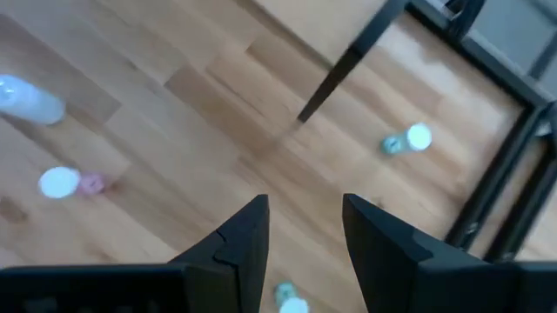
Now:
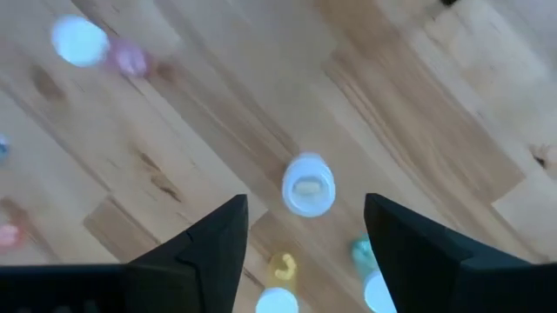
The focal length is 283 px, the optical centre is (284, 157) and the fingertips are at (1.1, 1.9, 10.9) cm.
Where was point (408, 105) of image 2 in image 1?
[292, 183]
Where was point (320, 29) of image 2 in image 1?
[227, 144]
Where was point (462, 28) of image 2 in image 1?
[314, 134]
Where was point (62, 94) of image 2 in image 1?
[25, 217]
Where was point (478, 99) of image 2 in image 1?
[334, 174]
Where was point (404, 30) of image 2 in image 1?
[280, 139]
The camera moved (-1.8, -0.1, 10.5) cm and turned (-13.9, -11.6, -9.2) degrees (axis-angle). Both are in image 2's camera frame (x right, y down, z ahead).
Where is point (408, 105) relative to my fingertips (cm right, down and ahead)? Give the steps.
In image 1: (292, 183)
Lens distortion: small
Corrected for the turn = (292, 183) rotated by (13.9, 11.6, 9.2) degrees = (352, 120)
Parallax in x = 352 − 408 = -56 px
Pixels from centre = 352 − 284 = 68 px
Depth = (focal length × move right − pixels from centre × move ahead) ÷ parallax = (283 × (-1.8) − 68 × 10.5) ÷ (-56) = (-509.4 − 714) ÷ (-56) = -1223.4 ÷ (-56) = 21.8 cm
Right of the camera = (x − centre x) × depth ÷ focal length = (408 − 284) × 21.8 ÷ 283 = 9.6 cm
Down from the camera = (y − centre y) × depth ÷ focal length = (105 − 157) × 21.8 ÷ 283 = -4.0 cm
Offset = (right, down, depth) − fingertips = (9.6, -4.0, 21.8) − (1.1, 1.9, 10.9) = (8.5, -5.9, 10.9) cm
Would closing now pinch that exact spot? no
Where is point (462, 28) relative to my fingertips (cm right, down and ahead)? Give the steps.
In image 1: (314, 134)
Lens distortion: small
Corrected for the turn = (314, 134) rotated by (13.9, 11.6, 9.2) degrees = (387, 70)
Parallax in x = 387 − 462 = -75 px
Pixels from centre = 387 − 284 = 103 px
Depth = (focal length × move right − pixels from centre × move ahead) ÷ parallax = (283 × (-1.8) − 103 × 10.5) ÷ (-75) = (-509.4 − 1081.5) ÷ (-75) = -1590.9 ÷ (-75) = 21.2 cm
Right of the camera ≈ 13.5 cm
Down from the camera ≈ -9.8 cm
Offset = (right, down, depth) − fingertips = (13.5, -9.8, 21.2) − (1.1, 1.9, 10.9) = (12.4, -11.7, 10.3) cm
Would closing now pinch that exact spot? no
